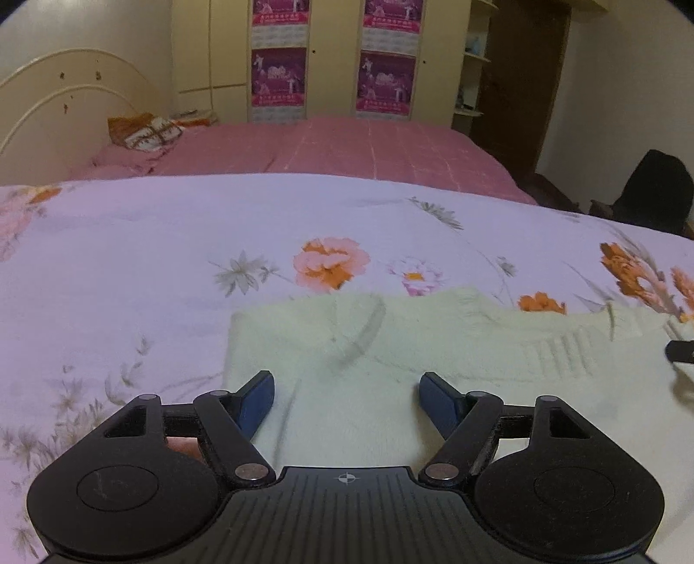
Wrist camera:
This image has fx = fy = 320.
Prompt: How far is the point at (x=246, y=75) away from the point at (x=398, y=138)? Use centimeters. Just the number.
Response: 132.3

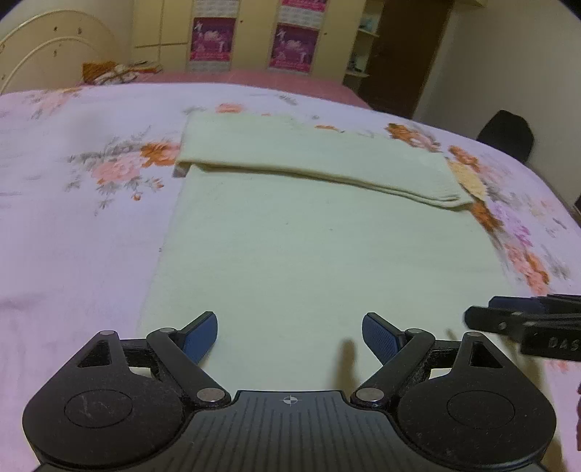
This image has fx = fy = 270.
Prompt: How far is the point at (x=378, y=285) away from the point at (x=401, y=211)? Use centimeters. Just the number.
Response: 11.1

